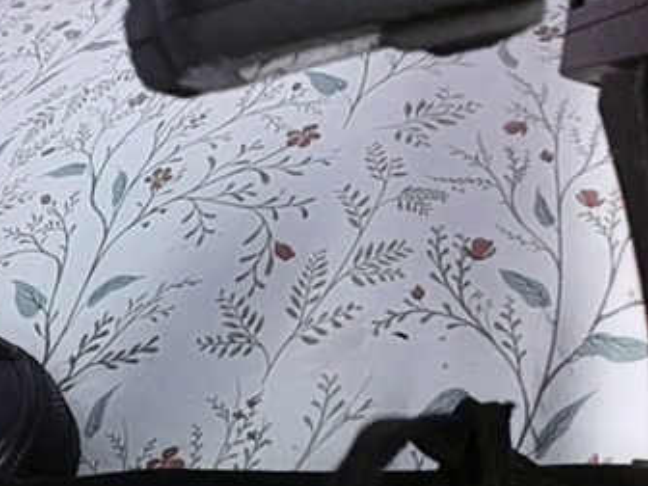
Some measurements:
| range to the spot at pixel [101, 191] | 33.0 centimetres |
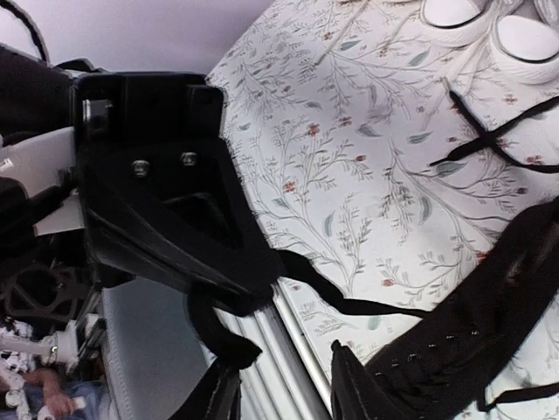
| range to the spot at pixel [504, 184] | 20.5 centimetres |
